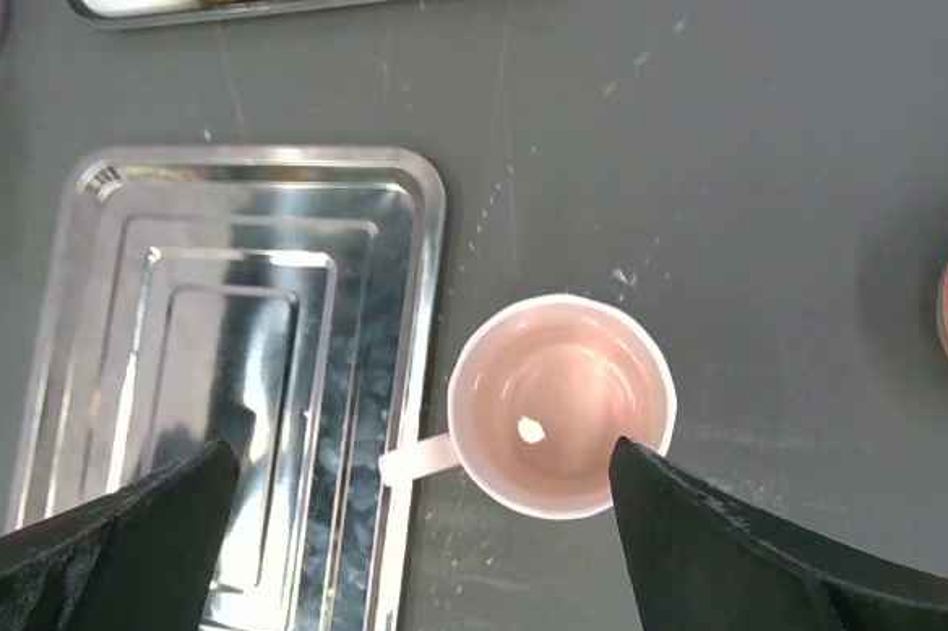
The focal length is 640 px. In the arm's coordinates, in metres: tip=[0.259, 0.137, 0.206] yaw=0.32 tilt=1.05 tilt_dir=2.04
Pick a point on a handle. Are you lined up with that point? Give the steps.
Handle: pixel (414, 461)
Spot straight below the gripper: (502, 463)
Offset right in the image ≈ -0.034 m
Offset up in the image ≈ 0.001 m
Image right, in the arm's axes = (cos(yaw), sin(yaw)) = (cos(0.32), sin(0.32)) = (0.949, 0.315)
Image up, in the arm's axes = (-sin(yaw), cos(yaw)) = (-0.315, 0.949)
Move = offset right × image right + offset up × image up = -0.034 × (0.949, 0.315) + 0.001 × (-0.315, 0.949) = (-0.033, -0.010) m
Target = tip + move = (0.259, 0.137) + (-0.033, -0.010) = (0.226, 0.127) m
Length of the move = √((-0.033)² + (-0.010)²) = 0.034 m
Lined up (within 0.02 m)? 0.034 ≥ 0.02, so no
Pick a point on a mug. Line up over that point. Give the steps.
Mug: pixel (562, 375)
Spot straight below the gripper: (502, 463)
Offset right in the image ≈ 0.024 m
Offset up in the image ≈ 0.047 m
Image right, in the arm's axes = (cos(yaw), sin(yaw)) = (cos(0.32), sin(0.32)) = (0.949, 0.315)
Image up, in the arm's axes = (-sin(yaw), cos(yaw)) = (-0.315, 0.949)
Move = offset right × image right + offset up × image up = 0.024 × (0.949, 0.315) + 0.047 × (-0.315, 0.949) = (0.008, 0.052) m
Target = tip + move = (0.259, 0.137) + (0.008, 0.052) = (0.267, 0.189) m
Length of the move = √(0.008² + 0.052²) = 0.053 m
Lined up already (within 0.02 m)? 0.053 ≥ 0.02, so no
